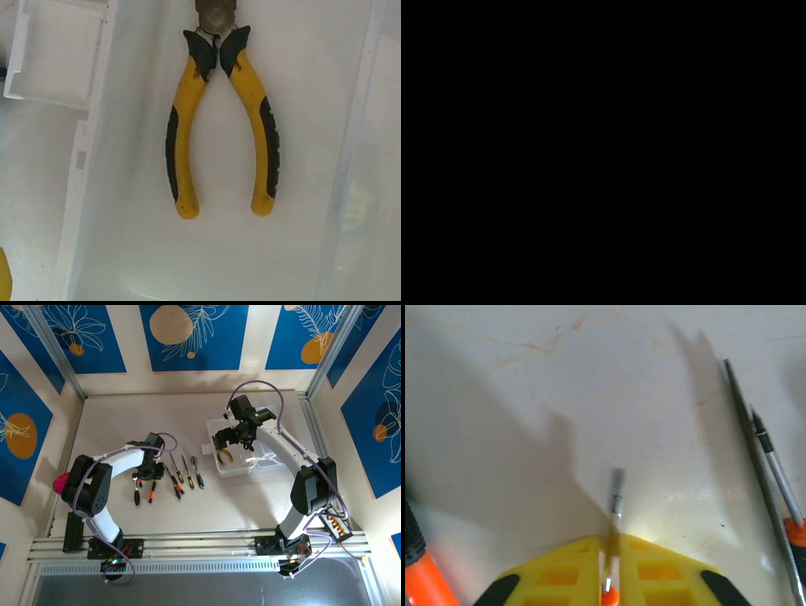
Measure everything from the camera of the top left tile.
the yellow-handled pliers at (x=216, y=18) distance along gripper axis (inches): 6
